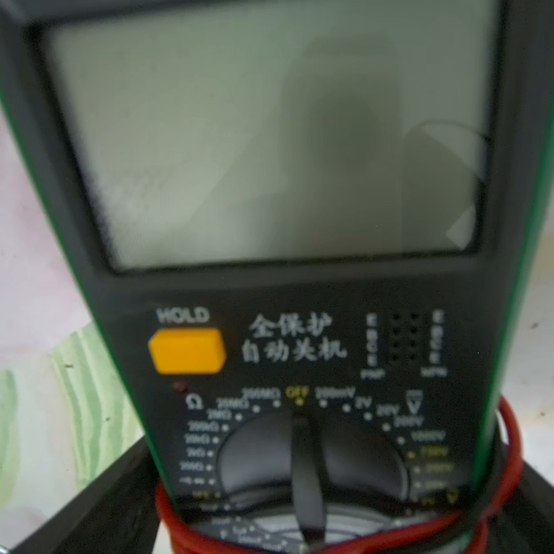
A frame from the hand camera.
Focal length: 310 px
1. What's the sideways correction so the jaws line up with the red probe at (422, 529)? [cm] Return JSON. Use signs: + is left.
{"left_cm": -2.3}
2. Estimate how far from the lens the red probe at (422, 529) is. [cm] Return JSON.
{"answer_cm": 6.7}
